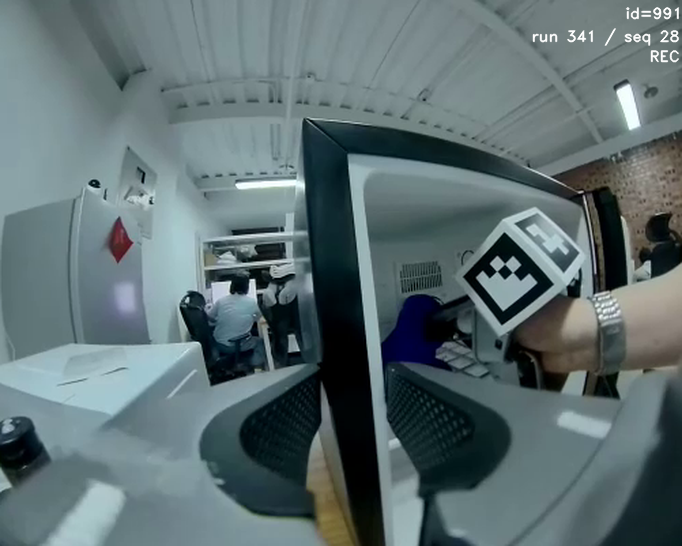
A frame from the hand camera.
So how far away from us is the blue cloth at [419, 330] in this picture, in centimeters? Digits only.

24

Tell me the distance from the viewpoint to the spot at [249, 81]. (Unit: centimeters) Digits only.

136

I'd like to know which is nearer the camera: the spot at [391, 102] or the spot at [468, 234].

spot at [468, 234]

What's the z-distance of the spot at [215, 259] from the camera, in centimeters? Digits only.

305

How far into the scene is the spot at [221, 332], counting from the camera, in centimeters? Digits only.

212

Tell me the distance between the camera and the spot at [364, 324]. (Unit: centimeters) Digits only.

9

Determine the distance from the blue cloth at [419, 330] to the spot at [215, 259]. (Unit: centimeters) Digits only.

353

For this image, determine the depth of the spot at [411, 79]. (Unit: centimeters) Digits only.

144

